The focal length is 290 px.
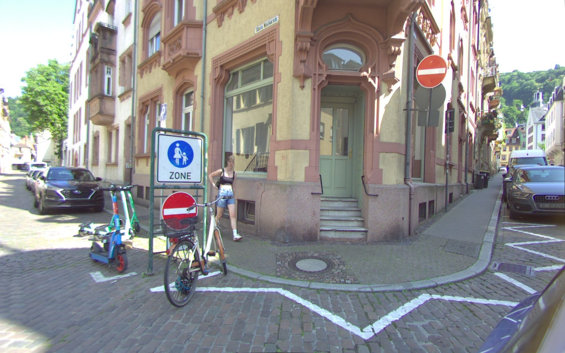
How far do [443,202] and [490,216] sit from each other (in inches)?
50.3

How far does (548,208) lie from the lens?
795cm

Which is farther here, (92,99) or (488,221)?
(92,99)

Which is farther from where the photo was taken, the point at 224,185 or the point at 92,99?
the point at 92,99

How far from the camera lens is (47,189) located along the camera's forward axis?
32.4ft

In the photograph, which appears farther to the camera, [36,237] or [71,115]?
[71,115]

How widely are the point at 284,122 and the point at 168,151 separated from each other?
2470 millimetres

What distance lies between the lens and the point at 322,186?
5.81m

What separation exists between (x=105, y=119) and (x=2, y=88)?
186 ft

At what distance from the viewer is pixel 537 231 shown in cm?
697

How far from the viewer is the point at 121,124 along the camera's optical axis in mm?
14788

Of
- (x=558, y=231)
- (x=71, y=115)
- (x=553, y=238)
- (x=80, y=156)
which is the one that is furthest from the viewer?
(x=71, y=115)

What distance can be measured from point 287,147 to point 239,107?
355 cm

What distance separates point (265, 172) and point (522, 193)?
299 inches

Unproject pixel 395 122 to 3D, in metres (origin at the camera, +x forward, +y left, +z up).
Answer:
(5.98, -2.38, 1.00)

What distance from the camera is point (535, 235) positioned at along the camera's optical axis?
6.57 m

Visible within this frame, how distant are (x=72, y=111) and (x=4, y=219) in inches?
985

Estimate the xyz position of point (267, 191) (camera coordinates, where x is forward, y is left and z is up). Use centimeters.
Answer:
(624, 24, -38)

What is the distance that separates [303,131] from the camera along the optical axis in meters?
5.94

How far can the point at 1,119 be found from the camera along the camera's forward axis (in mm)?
56673

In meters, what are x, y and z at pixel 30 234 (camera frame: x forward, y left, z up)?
(6.84, 5.81, -1.38)

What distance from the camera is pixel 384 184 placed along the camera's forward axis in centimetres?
584

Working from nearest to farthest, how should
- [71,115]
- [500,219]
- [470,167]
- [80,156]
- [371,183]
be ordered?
[371,183] → [500,219] → [470,167] → [80,156] → [71,115]
